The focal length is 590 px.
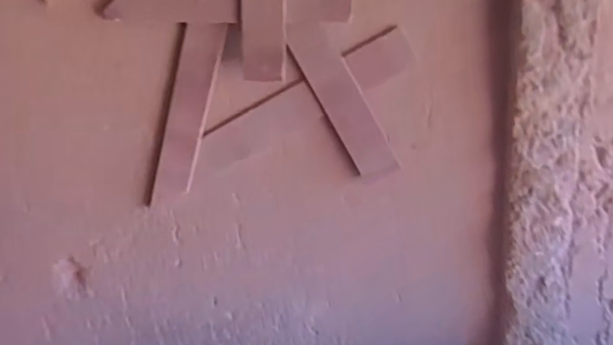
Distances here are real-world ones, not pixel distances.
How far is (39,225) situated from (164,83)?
1.144 feet

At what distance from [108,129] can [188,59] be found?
7.15 inches

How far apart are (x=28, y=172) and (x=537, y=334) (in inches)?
35.84

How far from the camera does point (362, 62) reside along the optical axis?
2.925ft

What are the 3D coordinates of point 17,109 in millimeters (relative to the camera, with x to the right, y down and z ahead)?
(-460, -101, 937)

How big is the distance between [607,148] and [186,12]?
2.208 ft

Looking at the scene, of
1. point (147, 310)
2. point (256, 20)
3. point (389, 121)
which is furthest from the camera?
point (147, 310)

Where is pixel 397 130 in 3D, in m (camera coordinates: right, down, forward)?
(0.144, -0.066, 0.932)

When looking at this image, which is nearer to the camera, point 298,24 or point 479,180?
point 298,24

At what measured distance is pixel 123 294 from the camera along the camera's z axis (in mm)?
1060

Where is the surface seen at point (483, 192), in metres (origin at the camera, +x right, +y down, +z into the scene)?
(0.289, 0.033, 0.957)

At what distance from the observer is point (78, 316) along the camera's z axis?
1.076 metres

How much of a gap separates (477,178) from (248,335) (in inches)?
19.70

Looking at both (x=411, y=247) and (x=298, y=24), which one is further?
(x=411, y=247)

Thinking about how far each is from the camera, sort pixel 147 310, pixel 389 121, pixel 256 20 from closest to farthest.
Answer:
pixel 256 20 → pixel 389 121 → pixel 147 310

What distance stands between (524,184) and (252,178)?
434mm

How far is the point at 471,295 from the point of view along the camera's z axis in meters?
1.016

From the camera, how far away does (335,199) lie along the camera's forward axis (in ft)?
3.225

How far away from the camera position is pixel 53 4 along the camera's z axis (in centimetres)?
87.1

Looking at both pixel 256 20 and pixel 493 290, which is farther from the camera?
pixel 493 290

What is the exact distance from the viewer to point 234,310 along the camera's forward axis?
3.507 ft

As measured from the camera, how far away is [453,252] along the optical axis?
0.987 m

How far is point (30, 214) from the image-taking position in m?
1.005
